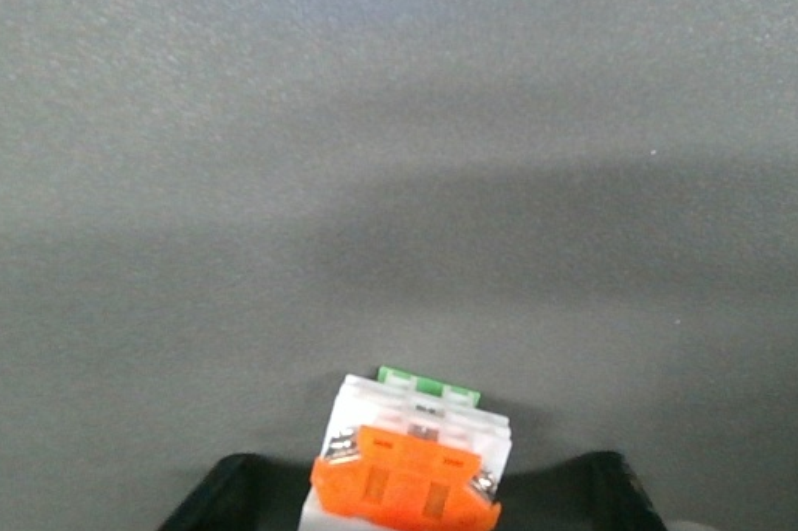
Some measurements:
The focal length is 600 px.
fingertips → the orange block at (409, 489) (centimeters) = 5.3
